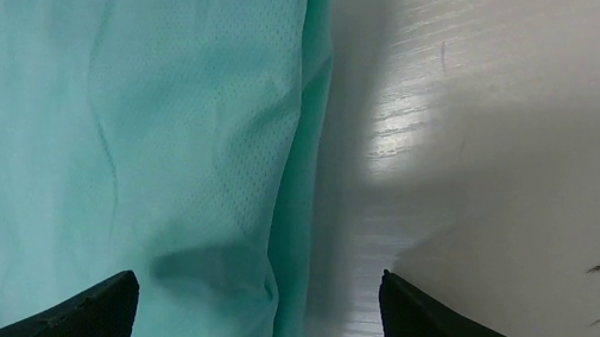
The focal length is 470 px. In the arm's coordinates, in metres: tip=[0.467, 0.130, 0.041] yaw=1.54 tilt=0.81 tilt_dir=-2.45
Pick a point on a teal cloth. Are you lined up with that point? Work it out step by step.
Teal cloth: at (128, 93)
Where the gripper would land if lowered vertically: (257, 283)
Gap right in the image: about -0.043 m
Gap up in the image: about 0.058 m
Image right, in the arm's axes = (cos(yaw), sin(yaw)) = (cos(1.54), sin(1.54)) = (0.031, 1.000)
Image up, in the arm's axes = (-sin(yaw), cos(yaw)) = (-1.000, 0.031)
Move = gap right * image right + gap up * image up = -0.043 * (0.031, 1.000) + 0.058 * (-1.000, 0.031) = (-0.059, -0.041) m
New position = tip + move = (0.467, 0.130) + (-0.059, -0.041) = (0.408, 0.089) m
Length of the move = sqrt((-0.059)^2 + (-0.041)^2) = 0.072 m
Lined up (within 0.02 m)? 0.072 >= 0.02, so no
